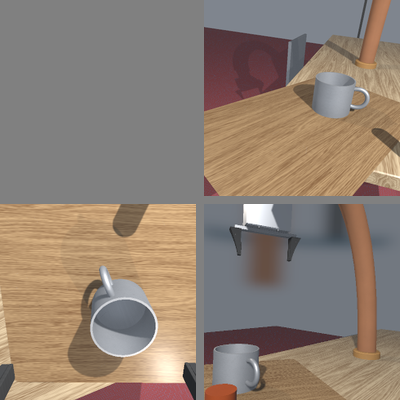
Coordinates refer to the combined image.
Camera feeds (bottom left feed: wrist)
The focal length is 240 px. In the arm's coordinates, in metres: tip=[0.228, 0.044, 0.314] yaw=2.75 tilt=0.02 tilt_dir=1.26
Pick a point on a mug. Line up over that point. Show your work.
Mug: pixel (121, 317)
Spot straight below the gripper: (99, 258)
Offset right in the image ≈ 0.037 m
Offset up in the image ≈ -0.097 m
Image right, in the arm's axes = (cos(yaw), sin(yaw)) = (cos(2.75), sin(2.75)) = (-0.924, 0.382)
Image up, in the arm's axes = (-sin(yaw), cos(yaw)) = (-0.382, -0.924)
Move = offset right × image right + offset up × image up = 0.037 × (-0.924, 0.382) + (-0.097) × (-0.382, -0.924) = (0.003, 0.104) m
Goal = tip + move = (0.228, 0.044) + (0.003, 0.104) = (0.231, 0.148) m
Distance to move = √(0.003² + 0.104²) = 0.104 m
Already lined up (within 0.02 m)? 0.104 ≥ 0.02, so no
